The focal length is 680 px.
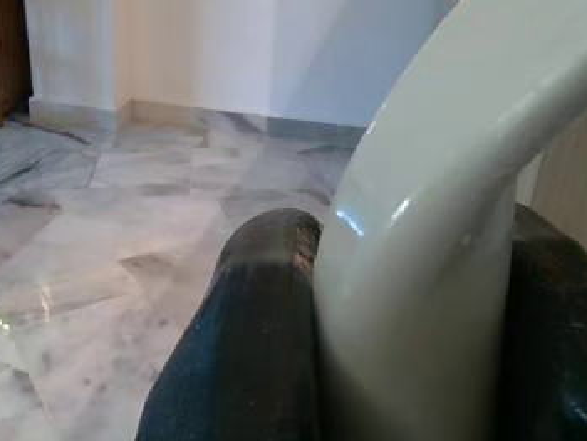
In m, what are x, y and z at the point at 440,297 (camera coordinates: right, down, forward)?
(0.013, 0.007, 0.060)

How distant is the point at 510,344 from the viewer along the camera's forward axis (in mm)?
67

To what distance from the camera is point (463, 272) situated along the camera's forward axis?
0.060 meters

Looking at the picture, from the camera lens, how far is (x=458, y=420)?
0.222 feet

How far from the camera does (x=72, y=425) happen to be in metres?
1.107

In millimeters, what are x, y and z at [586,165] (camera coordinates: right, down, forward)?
(212, -40, 491)

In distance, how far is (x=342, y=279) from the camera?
0.066 metres

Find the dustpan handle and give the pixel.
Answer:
(510, 103)

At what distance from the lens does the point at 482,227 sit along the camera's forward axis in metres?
0.061

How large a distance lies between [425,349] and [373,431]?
0.44 inches

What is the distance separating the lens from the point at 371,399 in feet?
0.217

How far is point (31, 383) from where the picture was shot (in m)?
1.193
